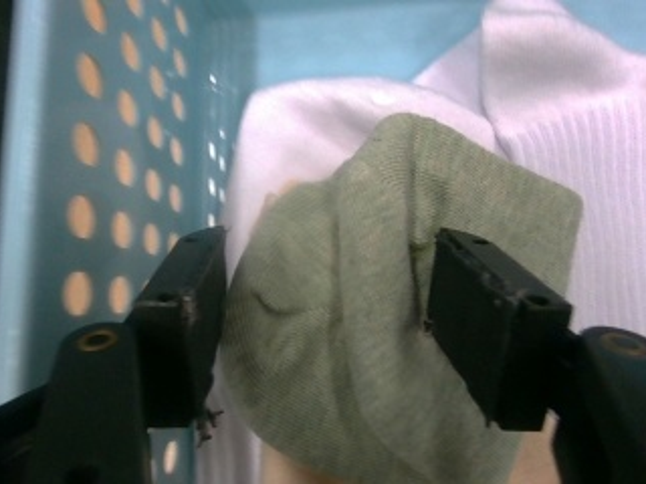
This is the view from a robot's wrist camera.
Input: Work out how far the grey-green sock at pixel [344, 333] is from the camera's viewpoint. In millimeters, please.
Output: 103
Input: If I drew a straight line from the grey-green sock at pixel [344, 333] to the white ribbed cloth at pixel [626, 182], how long would it be (millimeters)?
Output: 102
Input: Depth-wise, the blue holed basket wall at pixel [110, 152] or the white ribbed cloth at pixel [626, 182]: which comes first?
Output: blue holed basket wall
Input: What's the length of the vector from the spot at [243, 410] to the blue holed basket wall at pixel [110, 152] (millimeters)?
Output: 67
Input: Which sits in front relative to the camera, the spot at [499, 194] or the spot at [168, 339]?
Output: spot at [168, 339]
Input: Work out how far the spot at [27, 107] is from the camera's viewpoint. In millimeters, please.
Output: 72
Input: Give me the range from the camera to the spot at [91, 113]. In millimeters, please.
Output: 88
